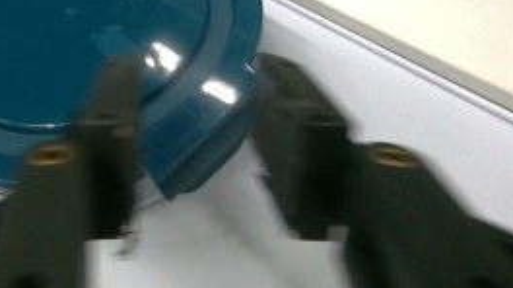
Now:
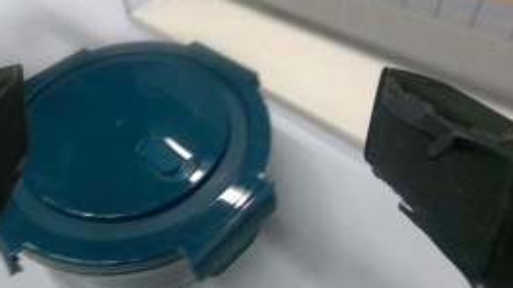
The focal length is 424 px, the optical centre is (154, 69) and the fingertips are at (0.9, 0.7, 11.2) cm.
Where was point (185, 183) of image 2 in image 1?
[150, 82]
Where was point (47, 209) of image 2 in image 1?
out of view
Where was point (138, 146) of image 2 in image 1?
[92, 40]
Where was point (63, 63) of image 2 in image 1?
out of view
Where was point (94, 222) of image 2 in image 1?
[33, 135]
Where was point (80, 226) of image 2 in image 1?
[17, 140]
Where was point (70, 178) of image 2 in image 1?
[6, 81]
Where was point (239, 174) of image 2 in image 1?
[219, 69]
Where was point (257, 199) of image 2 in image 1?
[241, 99]
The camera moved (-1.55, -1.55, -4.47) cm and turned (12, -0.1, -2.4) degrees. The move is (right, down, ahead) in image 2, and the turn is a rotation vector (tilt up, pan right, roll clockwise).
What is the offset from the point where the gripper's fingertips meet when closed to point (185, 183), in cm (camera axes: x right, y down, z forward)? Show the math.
Same point in image 1: (150, 82)
Lens distortion: small
With the camera's turn undone = (150, 82) rotated by (-12, 0.1, 2.4) degrees = (148, 173)
Parallax in x = 148 - 185 = -37 px
Pixels from centre = 148 - 154 = -6 px
Depth = (focal length · move right - pixels from centre · move ahead) / parallax = (424 · (-1.55) - (-6) · (-4.47)) / (-37) = (-657.2 - 26.82) / (-37) = -684.02 / (-37) = 18.5 cm
Right of the camera = (x - centre x) · depth / focal length = (185 - 154) · 18.5 / 424 = 1.4 cm
Down from the camera = (y - centre y) · depth / focal length = (183 - 69) · 18.5 / 424 = 5.0 cm
From the fingertips = (right, down, depth) - fingertips = (1.4, 5.0, 18.5) - (0.9, 0.7, 11.2) = (0.5, 4.3, 7.3) cm
Is that point where the fingertips would close? no
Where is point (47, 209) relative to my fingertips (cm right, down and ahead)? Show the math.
Same point in image 1: out of view, so can't triangulate
Depth by eye ≈ 18.3 cm
Right of the camera = (x - centre x) · depth / focal length = (47 - 154) · 18.3 / 424 = -4.6 cm
Down from the camera = (y - centre y) · depth / focal length = (209 - 69) · 18.3 / 424 = 6.0 cm
From the fingertips = (right, down, depth) - fingertips = (-4.6, 6.0, 18.3) - (0.9, 0.7, 11.2) = (-5.5, 5.3, 7.1) cm
Is that point where the fingertips would close? no
